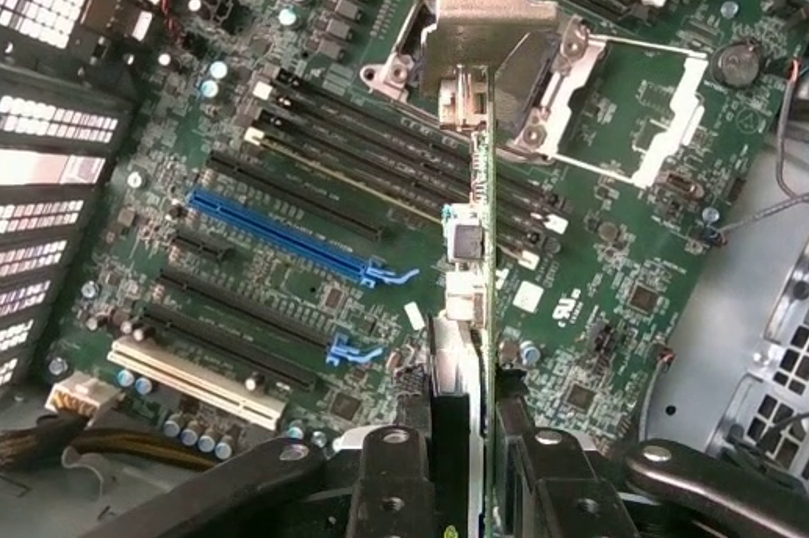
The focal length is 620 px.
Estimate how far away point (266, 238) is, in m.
0.29
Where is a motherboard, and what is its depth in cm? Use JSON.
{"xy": [265, 244], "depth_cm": 30.0}
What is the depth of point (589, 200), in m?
0.30
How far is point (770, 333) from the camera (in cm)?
32.7
